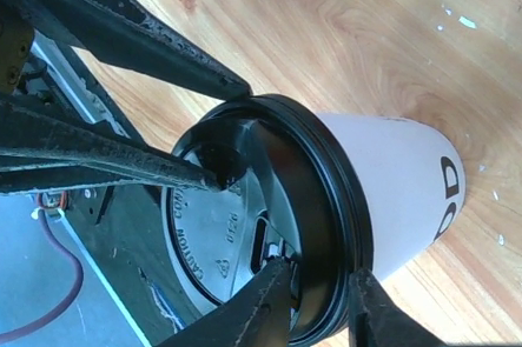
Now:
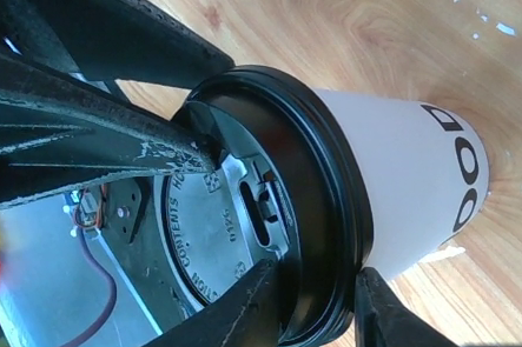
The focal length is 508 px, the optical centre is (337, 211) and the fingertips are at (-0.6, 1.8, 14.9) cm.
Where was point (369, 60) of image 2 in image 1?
[341, 47]
